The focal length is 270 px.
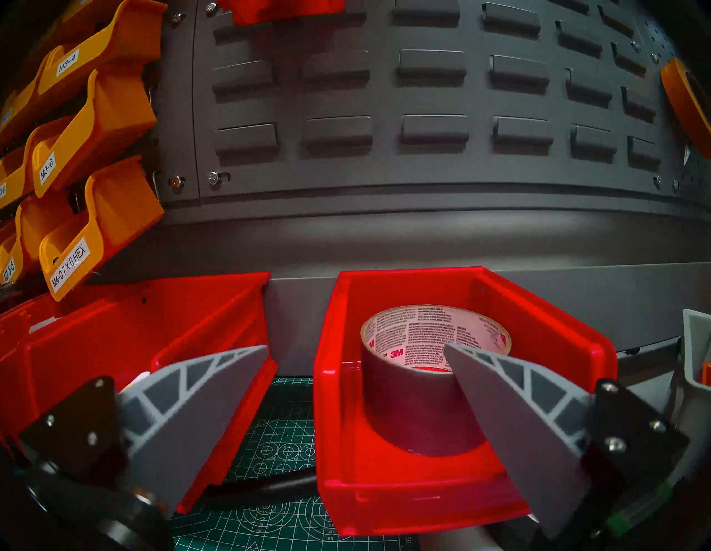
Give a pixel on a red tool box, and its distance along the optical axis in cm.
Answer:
(442, 489), 7.7 cm

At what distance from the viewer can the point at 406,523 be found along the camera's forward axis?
81 mm

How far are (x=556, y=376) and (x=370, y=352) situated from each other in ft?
0.258

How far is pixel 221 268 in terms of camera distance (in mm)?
240

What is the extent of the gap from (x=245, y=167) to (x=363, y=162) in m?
0.094

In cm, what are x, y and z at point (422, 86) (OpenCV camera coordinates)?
(5.2, -14.4, 18.9)

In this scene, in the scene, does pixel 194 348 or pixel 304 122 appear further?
pixel 304 122

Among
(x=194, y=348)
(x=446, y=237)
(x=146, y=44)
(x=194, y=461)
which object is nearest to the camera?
(x=194, y=461)

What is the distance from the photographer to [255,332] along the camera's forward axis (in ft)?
0.584

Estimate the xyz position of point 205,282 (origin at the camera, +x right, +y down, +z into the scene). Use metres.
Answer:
(-0.112, 0.005, 0.195)

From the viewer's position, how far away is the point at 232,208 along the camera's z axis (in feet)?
0.717

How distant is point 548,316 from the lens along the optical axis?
111 millimetres

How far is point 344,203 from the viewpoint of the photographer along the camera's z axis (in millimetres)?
216

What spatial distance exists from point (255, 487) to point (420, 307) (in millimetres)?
175

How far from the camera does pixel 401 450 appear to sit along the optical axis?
126 millimetres

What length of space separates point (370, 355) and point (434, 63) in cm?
21.3

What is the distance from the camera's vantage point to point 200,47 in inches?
7.15

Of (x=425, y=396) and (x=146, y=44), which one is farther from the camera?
(x=146, y=44)
